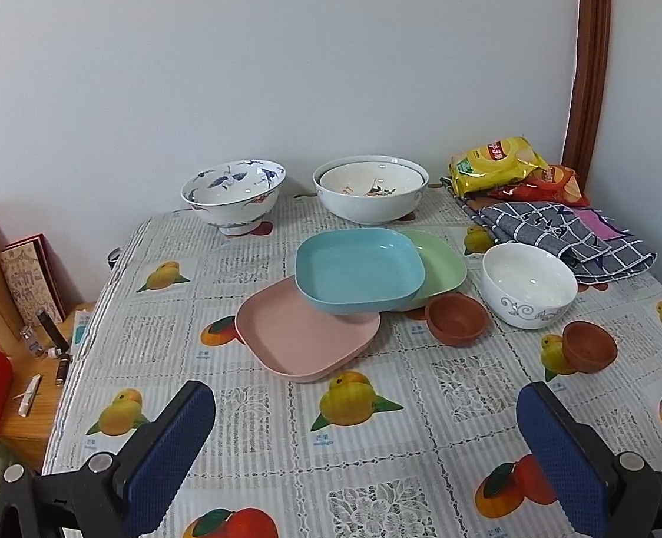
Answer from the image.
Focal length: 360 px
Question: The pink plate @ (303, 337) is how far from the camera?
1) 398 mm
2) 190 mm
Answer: 1

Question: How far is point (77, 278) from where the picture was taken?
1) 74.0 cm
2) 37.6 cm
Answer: 1

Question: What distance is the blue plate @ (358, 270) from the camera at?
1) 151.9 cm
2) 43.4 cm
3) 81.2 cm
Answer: 2

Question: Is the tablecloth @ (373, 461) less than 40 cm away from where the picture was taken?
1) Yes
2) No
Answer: 1

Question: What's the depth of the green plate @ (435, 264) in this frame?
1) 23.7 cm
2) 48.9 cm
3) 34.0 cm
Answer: 2

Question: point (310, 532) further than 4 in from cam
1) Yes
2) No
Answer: 1

